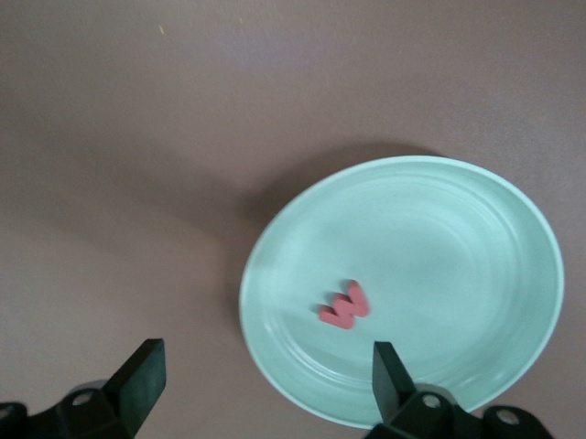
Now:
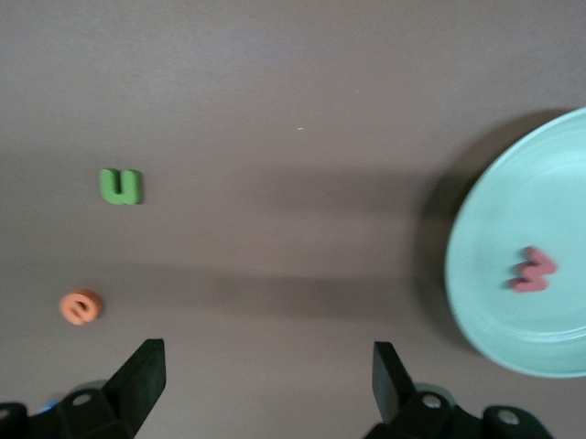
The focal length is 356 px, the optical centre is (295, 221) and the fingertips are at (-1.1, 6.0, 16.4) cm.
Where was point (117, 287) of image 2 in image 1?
out of view
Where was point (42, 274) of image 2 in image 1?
out of view
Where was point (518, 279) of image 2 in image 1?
[328, 308]
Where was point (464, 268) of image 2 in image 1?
[279, 271]
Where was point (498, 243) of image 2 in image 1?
[324, 263]
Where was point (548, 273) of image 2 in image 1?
[358, 315]
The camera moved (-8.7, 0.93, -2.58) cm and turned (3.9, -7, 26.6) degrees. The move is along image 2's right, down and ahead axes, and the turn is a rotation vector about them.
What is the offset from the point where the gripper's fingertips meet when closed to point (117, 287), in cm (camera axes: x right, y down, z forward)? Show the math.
Match in image 1: out of view, so can't triangulate
Estimated depth ≈ 26.9 cm
Right of the camera ≈ -13.6 cm
Down from the camera ≈ 5.1 cm
Offset = (right, down, depth) − fingertips = (-13.6, 5.1, 26.9) − (-1.1, 6.0, 16.4) = (-12.5, -0.9, 10.5) cm
Between the fingers? no
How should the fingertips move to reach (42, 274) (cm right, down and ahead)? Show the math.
Match in image 1: out of view, so can't triangulate
Estimated depth ≈ 26.5 cm
Right of the camera ≈ -19.1 cm
Down from the camera ≈ 4.1 cm
Offset = (right, down, depth) − fingertips = (-19.1, 4.1, 26.5) − (-1.1, 6.0, 16.4) = (-18.0, -1.9, 10.1) cm
Between the fingers? no
